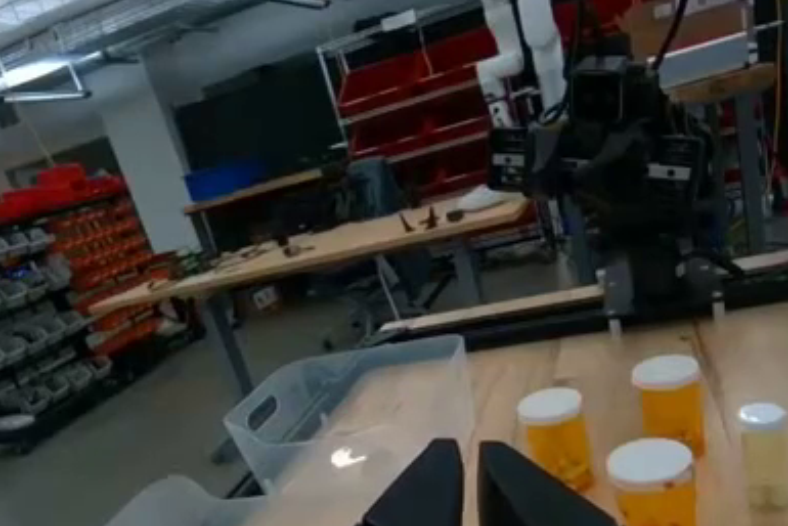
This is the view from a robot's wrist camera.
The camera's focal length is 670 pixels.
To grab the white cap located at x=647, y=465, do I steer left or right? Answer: Confirmed: right.
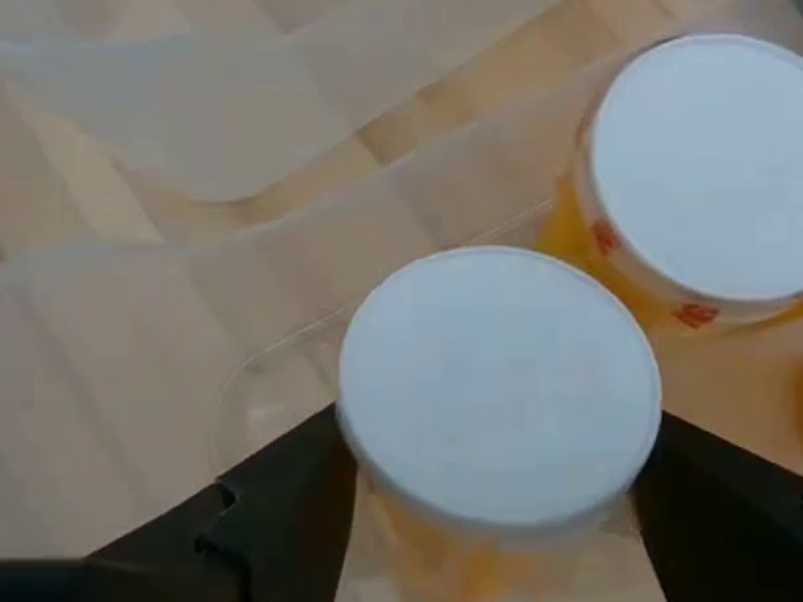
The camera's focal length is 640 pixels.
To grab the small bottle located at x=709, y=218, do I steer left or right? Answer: Confirmed: right.
